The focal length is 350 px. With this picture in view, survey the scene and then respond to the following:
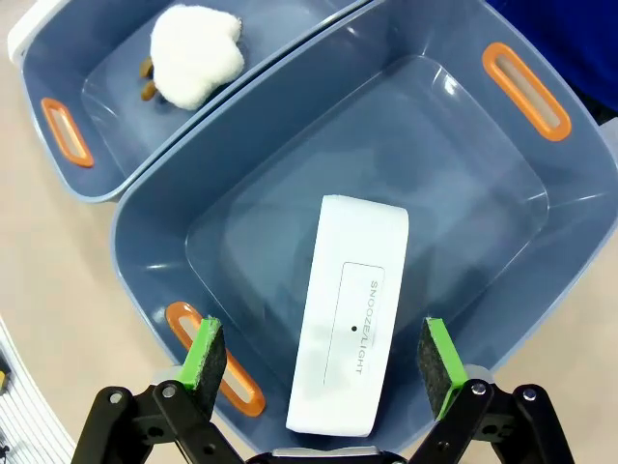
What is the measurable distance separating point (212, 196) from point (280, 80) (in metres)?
0.102

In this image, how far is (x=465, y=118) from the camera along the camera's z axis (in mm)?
250

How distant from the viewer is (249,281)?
252 millimetres

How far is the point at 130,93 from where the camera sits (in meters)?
0.274

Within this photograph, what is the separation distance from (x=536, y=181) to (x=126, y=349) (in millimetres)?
373

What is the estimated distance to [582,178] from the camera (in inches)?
7.46

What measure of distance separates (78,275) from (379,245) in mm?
269

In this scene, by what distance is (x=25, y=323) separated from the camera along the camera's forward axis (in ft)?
0.902

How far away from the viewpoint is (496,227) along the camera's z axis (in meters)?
0.243

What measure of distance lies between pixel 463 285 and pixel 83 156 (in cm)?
30.2

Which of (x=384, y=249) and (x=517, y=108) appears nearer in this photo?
(x=384, y=249)

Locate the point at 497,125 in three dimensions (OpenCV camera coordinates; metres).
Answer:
(0.152, -0.092, 0.245)

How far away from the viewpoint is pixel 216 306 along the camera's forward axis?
246 mm

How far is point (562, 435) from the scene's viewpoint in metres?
0.065

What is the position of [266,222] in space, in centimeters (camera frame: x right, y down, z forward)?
(-3.2, -1.2, 25.5)

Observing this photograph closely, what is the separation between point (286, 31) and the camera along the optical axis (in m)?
0.269

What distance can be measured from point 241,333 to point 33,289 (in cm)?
23.6

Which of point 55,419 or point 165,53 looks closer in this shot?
point 165,53

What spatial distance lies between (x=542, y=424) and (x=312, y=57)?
20.1cm

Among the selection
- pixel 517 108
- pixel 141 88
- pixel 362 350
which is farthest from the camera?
pixel 141 88

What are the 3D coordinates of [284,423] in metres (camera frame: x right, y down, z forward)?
(-0.016, 0.114, 0.195)

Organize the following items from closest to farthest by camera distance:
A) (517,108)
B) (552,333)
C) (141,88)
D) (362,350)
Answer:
1. (362,350)
2. (517,108)
3. (552,333)
4. (141,88)
